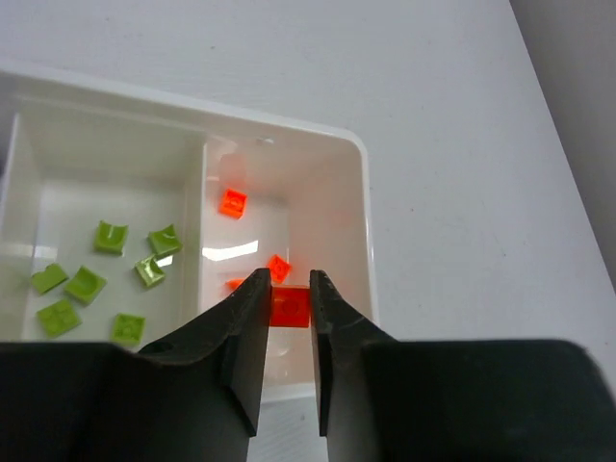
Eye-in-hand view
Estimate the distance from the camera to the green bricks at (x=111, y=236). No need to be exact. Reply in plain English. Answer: Depth: 227 mm.
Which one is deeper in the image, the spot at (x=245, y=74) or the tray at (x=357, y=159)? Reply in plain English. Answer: The spot at (x=245, y=74) lies farther out.
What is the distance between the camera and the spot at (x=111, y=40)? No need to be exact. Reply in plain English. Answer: It's about 269 mm away.
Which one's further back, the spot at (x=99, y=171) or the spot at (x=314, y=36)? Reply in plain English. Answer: The spot at (x=314, y=36), it's more distant.
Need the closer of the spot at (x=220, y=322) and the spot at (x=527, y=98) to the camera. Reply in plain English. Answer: It looks like the spot at (x=220, y=322) is nearer.
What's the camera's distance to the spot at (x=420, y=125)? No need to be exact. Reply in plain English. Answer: It's about 384 mm away.
